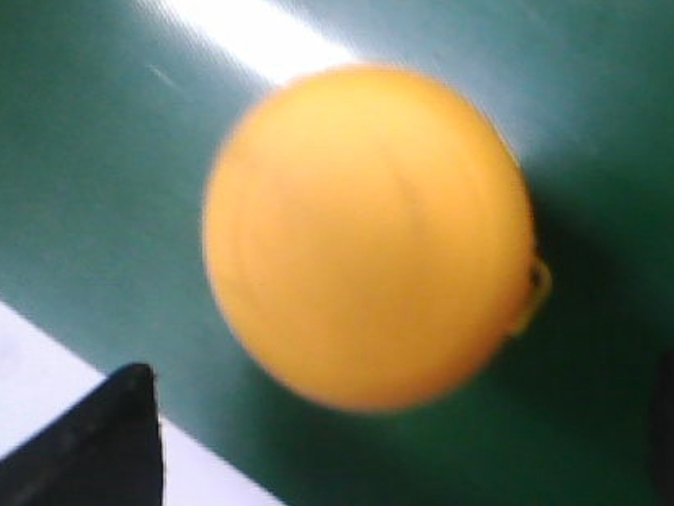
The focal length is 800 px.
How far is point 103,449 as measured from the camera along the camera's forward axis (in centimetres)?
9.7

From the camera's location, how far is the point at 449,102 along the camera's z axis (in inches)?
3.48

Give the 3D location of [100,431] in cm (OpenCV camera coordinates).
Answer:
(-2.7, 2.0, 9.6)

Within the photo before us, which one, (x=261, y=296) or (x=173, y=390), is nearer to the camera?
(x=261, y=296)

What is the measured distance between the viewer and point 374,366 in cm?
8.9

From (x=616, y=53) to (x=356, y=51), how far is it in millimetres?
51

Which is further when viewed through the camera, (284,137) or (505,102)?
(505,102)

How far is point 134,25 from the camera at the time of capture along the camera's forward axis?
0.17m

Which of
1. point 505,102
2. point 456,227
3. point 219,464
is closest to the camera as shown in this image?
point 456,227

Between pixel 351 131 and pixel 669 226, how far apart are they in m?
0.09

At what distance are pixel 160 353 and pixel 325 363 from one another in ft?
0.30

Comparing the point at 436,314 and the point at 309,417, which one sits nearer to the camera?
the point at 436,314

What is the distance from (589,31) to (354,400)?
0.321 ft

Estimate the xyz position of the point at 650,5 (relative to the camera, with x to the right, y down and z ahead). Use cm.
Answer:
(6.1, -4.8, 15.0)

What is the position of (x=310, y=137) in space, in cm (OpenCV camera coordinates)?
(-0.3, -1.3, 8.8)

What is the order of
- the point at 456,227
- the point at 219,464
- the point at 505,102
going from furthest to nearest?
the point at 219,464 → the point at 505,102 → the point at 456,227

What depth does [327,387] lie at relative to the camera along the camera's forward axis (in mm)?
91

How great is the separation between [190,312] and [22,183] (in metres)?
0.04

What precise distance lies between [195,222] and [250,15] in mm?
44

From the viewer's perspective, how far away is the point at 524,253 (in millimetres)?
88

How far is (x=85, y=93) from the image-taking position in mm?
173

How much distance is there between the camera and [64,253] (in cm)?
17.6

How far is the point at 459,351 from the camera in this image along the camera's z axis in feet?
0.29
